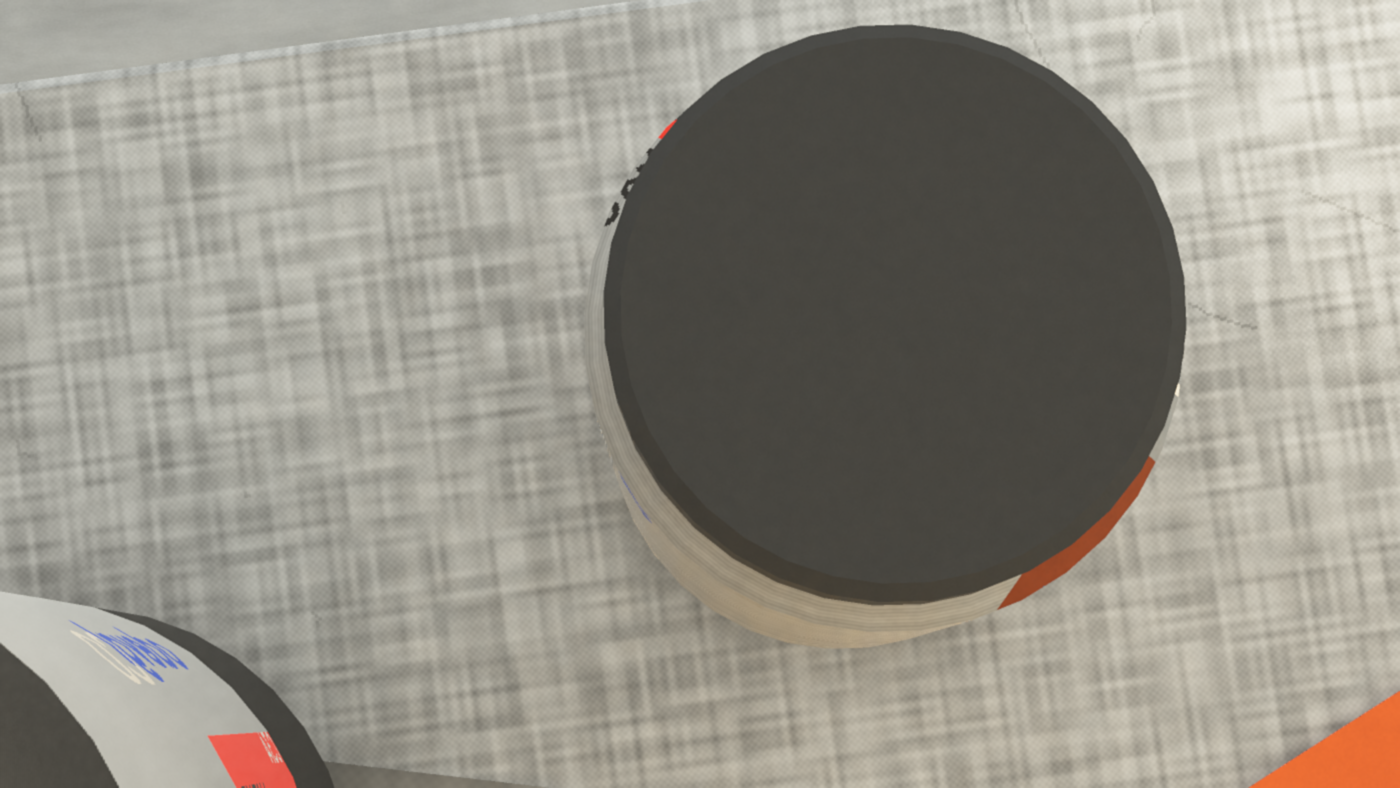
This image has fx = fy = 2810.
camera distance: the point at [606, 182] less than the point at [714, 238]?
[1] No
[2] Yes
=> [1] No
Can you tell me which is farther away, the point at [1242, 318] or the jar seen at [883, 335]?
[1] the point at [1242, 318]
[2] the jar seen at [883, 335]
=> [1] the point at [1242, 318]
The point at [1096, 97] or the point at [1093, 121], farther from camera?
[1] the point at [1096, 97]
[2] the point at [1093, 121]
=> [1] the point at [1096, 97]
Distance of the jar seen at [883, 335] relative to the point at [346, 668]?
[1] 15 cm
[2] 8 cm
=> [1] 15 cm
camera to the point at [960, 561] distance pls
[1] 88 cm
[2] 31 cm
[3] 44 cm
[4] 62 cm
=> [2] 31 cm
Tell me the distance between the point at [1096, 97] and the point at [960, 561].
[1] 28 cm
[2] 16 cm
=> [2] 16 cm
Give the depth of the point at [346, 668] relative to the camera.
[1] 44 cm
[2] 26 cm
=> [1] 44 cm
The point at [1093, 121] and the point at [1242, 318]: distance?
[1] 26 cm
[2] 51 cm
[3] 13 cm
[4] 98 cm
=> [3] 13 cm
